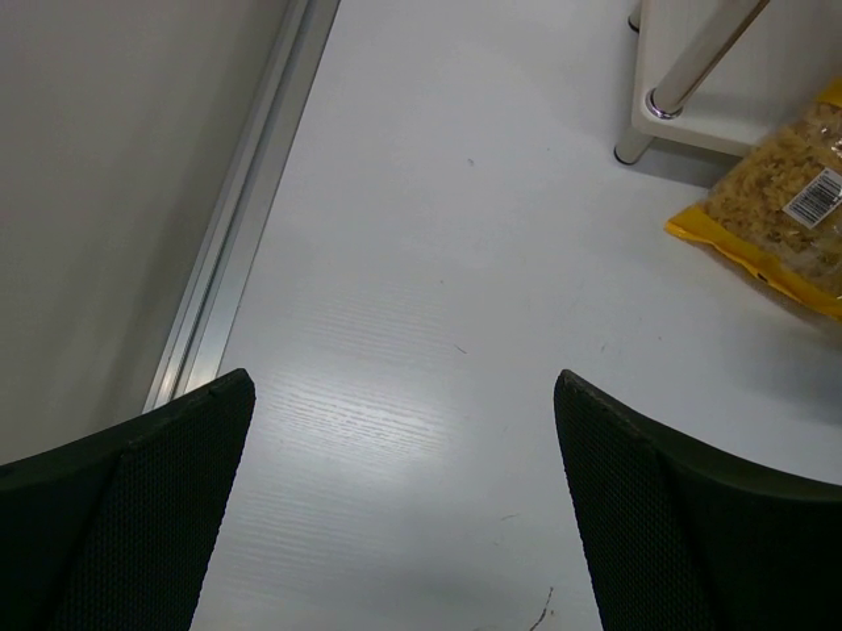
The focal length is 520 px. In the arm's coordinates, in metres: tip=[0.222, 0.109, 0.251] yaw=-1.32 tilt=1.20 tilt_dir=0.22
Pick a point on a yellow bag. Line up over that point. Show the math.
Yellow bag: pixel (776, 217)
Going straight down, the gripper lands at: (388, 447)
Error right in the picture ≈ 0.291 m
Error up in the picture ≈ 0.170 m
Picture right, in the arm's axes = (cos(yaw), sin(yaw)) = (cos(-1.32), sin(-1.32)) = (0.248, -0.969)
Picture up, in the arm's axes = (-sin(yaw), cos(yaw)) = (0.969, 0.248)
Move = error right · picture right + error up · picture up = 0.291 · (0.248, -0.969) + 0.170 · (0.969, 0.248) = (0.237, -0.240) m
Goal = tip + move = (0.222, 0.109) + (0.237, -0.240) = (0.459, -0.131) m
Length of the move = √(0.237² + (-0.240)²) = 0.337 m
Lined up to begin with (within 0.02 m)? 0.337 ≥ 0.02, so no
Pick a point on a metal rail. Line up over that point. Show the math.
Metal rail: pixel (238, 263)
Going straight down, the gripper lands at: (388, 447)
Error right in the picture ≈ -0.123 m
Error up in the picture ≈ 0.141 m
Picture right, in the arm's axes = (cos(yaw), sin(yaw)) = (cos(-1.32), sin(-1.32)) = (0.248, -0.969)
Picture up, in the arm's axes = (-sin(yaw), cos(yaw)) = (0.969, 0.248)
Move = error right · picture right + error up · picture up = -0.123 · (0.248, -0.969) + 0.141 · (0.969, 0.248) = (0.106, 0.154) m
Goal = tip + move = (0.222, 0.109) + (0.106, 0.154) = (0.328, 0.263) m
Length of the move = √(0.106² + 0.154²) = 0.187 m
Lined up to begin with (within 0.02 m)? 0.187 ≥ 0.02, so no
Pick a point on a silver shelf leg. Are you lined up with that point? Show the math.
Silver shelf leg: pixel (697, 67)
Going straight down, the gripper lands at: (388, 447)
Error right in the picture ≈ 0.207 m
Error up in the picture ≈ 0.251 m
Picture right, in the arm's axes = (cos(yaw), sin(yaw)) = (cos(-1.32), sin(-1.32)) = (0.248, -0.969)
Picture up, in the arm's axes = (-sin(yaw), cos(yaw)) = (0.969, 0.248)
Move = error right · picture right + error up · picture up = 0.207 · (0.248, -0.969) + 0.251 · (0.969, 0.248) = (0.295, -0.138) m
Goal = tip + move = (0.222, 0.109) + (0.295, -0.138) = (0.517, -0.029) m
Length of the move = √(0.295² + (-0.138)²) = 0.326 m
Lined up (within 0.02 m)? 0.326 ≥ 0.02, so no
